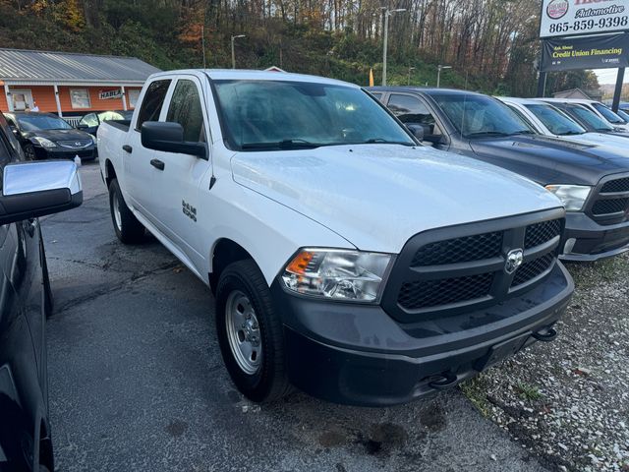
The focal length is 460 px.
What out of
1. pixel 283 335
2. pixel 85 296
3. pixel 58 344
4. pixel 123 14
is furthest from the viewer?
pixel 123 14

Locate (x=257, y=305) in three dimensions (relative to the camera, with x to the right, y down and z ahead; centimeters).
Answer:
(-28, 35, 232)

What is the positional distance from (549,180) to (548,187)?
0.24 ft

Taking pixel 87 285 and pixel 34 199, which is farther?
pixel 87 285

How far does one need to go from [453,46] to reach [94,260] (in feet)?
236

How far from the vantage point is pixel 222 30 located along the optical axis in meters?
45.5

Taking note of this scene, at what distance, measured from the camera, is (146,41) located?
37312mm

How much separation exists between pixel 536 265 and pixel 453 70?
68581mm

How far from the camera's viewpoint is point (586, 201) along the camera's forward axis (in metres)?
4.30

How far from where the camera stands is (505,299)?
2.37 meters

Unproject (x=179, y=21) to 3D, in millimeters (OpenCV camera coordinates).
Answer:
(-11880, -18878, 40500)

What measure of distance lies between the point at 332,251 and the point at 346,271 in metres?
0.11

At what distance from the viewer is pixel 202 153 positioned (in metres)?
3.04

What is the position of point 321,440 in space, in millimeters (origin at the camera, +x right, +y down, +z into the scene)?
(40, 1097, 2479)

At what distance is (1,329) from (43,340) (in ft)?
2.38

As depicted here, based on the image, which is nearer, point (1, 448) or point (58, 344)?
point (1, 448)

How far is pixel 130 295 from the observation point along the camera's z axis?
13.9 ft

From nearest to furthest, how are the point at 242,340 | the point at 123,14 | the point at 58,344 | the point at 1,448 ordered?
1. the point at 1,448
2. the point at 242,340
3. the point at 58,344
4. the point at 123,14

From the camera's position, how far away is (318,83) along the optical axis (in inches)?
151

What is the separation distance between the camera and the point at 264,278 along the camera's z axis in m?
2.32

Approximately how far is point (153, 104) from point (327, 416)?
3321mm

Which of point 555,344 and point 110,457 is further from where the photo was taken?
point 555,344

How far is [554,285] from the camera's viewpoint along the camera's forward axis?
2688mm
